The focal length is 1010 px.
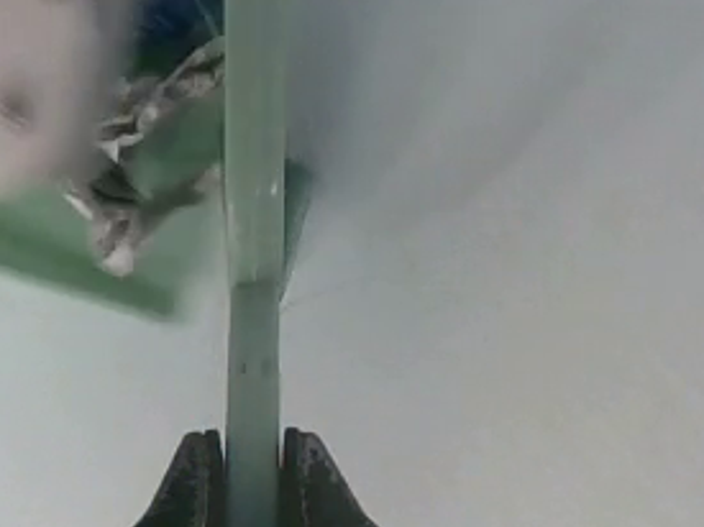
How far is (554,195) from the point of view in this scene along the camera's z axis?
0.28 metres

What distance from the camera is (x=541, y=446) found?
287 mm

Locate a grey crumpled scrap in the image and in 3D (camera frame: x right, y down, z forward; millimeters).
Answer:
[119, 236], at (-66, -7, 280)

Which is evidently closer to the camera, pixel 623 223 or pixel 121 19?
pixel 121 19

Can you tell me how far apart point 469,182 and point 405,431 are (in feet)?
0.24

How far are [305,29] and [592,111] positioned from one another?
0.08m

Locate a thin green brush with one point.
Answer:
(252, 103)

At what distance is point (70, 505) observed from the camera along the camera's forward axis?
310mm

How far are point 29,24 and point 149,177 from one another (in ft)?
0.43

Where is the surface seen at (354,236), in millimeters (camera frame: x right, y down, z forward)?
(0, -7, 287)

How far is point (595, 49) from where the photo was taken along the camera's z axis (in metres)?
0.27

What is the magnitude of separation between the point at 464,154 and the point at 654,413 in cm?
8.8

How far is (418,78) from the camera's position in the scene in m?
0.28

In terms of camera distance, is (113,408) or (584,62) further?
(113,408)

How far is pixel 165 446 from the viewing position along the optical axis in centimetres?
30.3

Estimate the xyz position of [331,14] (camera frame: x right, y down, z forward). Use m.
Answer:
(-0.006, -0.068, 0.280)

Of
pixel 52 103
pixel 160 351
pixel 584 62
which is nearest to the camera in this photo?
pixel 52 103

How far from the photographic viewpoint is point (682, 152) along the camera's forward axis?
273mm

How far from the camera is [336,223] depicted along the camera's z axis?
28.7 cm
